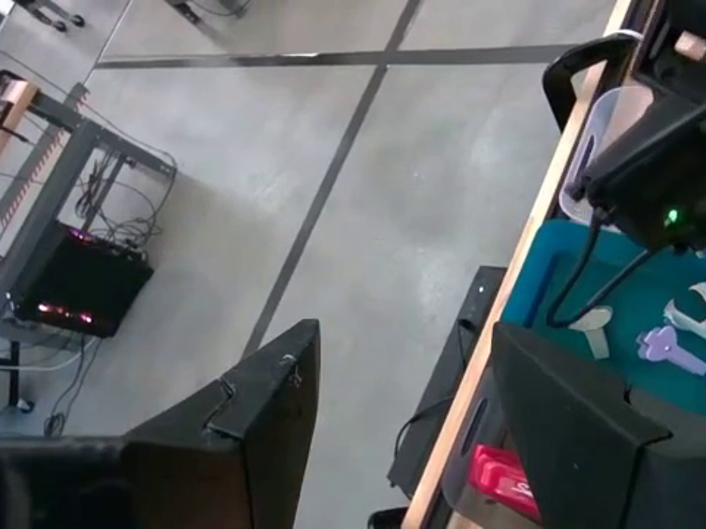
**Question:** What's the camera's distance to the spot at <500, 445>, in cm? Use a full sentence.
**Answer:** The estimated depth of the spot at <500, 445> from the camera is 46.0cm.

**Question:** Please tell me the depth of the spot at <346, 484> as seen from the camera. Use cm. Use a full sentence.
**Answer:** The camera is separated from the spot at <346, 484> by 153.1cm.

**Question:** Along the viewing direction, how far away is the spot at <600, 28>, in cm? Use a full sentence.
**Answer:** Looking through the camera, the spot at <600, 28> is about 156.6cm away.

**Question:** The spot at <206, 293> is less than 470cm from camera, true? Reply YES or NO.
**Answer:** YES

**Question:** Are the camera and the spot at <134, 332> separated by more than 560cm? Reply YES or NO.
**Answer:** NO

